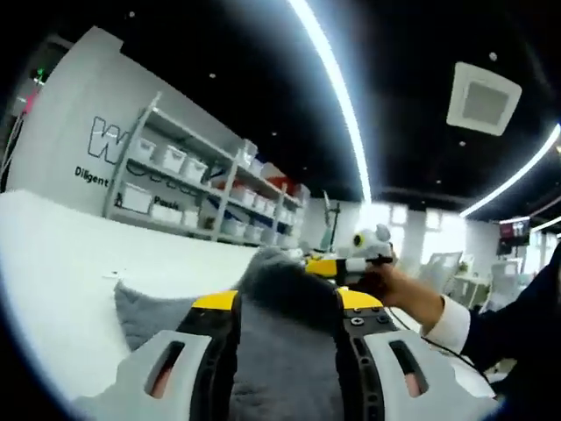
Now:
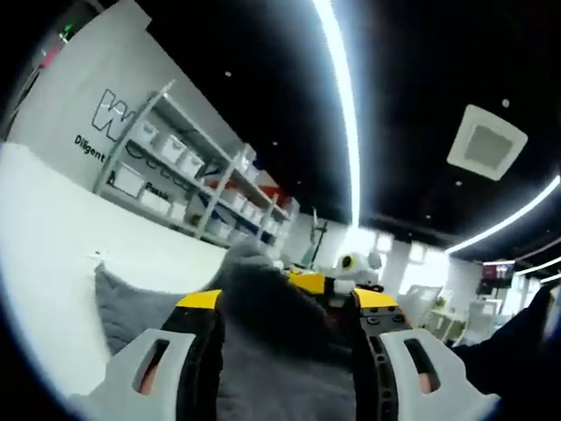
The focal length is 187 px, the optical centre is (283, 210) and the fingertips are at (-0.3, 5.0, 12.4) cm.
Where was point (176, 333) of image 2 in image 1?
[192, 335]
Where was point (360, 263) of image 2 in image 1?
[369, 239]
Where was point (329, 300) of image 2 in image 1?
[344, 278]
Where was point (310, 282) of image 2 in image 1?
[324, 267]
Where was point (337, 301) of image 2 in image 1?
[353, 277]
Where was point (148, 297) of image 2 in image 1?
[167, 306]
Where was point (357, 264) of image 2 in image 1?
[366, 241]
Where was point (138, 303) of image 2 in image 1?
[158, 312]
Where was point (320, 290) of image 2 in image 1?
[333, 272]
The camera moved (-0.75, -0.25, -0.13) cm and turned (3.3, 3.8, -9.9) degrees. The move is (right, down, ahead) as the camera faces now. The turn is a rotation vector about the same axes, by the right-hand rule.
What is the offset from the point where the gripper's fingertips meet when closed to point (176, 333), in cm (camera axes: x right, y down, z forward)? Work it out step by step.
In image 1: (192, 335)
Lens distortion: too large to triangulate
Depth ≈ 5.8 cm
Right of the camera ≈ -4.7 cm
Down from the camera ≈ 5.4 cm
Offset = (right, down, depth) - fingertips = (-4.7, 5.4, 5.8) - (-0.3, 5.0, 12.4) = (-4.4, 0.4, -6.6) cm
Between the fingers? no
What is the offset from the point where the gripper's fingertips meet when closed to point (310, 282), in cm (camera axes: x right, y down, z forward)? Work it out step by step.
In image 1: (324, 267)
Lens distortion: small
With the camera's turn undone = (324, 267) rotated by (-3.3, -3.8, 9.9) degrees = (301, 284)
Disparity in x = 301 - 310 = -9 px, too small to triangulate
Depth ≈ 23.0 cm
Right of the camera ≈ 3.6 cm
Down from the camera ≈ 9.5 cm
Offset = (right, down, depth) - fingertips = (3.6, 9.5, 23.0) - (-0.3, 5.0, 12.4) = (3.9, 4.5, 10.6) cm
Between the fingers? no
